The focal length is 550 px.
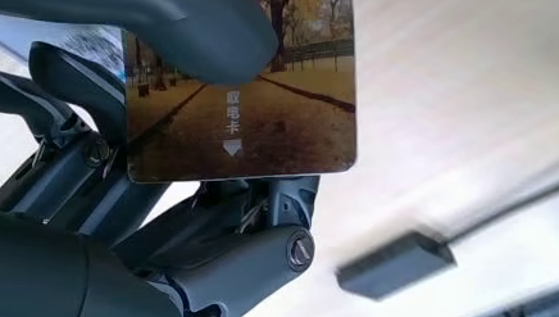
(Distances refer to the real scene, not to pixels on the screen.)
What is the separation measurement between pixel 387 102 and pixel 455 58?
0.036 m

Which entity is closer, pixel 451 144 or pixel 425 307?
pixel 451 144

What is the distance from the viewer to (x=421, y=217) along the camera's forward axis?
35.8 cm

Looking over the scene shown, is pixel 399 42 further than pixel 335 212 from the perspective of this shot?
No

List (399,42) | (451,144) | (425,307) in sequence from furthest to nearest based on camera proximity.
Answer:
(425,307) > (451,144) > (399,42)

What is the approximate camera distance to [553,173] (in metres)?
0.339

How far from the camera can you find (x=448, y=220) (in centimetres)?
36.7

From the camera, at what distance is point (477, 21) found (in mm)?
226

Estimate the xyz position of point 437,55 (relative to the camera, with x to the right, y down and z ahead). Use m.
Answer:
(0.068, -0.044, 0.238)

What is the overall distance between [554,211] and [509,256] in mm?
65

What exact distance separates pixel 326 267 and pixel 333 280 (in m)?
0.027

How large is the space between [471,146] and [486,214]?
0.291ft

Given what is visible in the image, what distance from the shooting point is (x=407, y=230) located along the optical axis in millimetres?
369

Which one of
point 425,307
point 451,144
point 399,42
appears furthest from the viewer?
point 425,307

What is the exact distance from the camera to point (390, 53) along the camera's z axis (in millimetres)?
233

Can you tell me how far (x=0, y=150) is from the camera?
0.244m

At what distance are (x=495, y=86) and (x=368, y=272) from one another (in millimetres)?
176

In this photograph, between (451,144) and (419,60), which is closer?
(419,60)

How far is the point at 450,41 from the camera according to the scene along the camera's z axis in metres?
0.233

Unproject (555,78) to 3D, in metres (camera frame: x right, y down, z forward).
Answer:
(0.130, -0.038, 0.263)

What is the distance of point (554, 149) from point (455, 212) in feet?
0.238

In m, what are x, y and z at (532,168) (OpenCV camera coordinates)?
(0.148, 0.006, 0.329)

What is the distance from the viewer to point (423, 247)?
372 millimetres
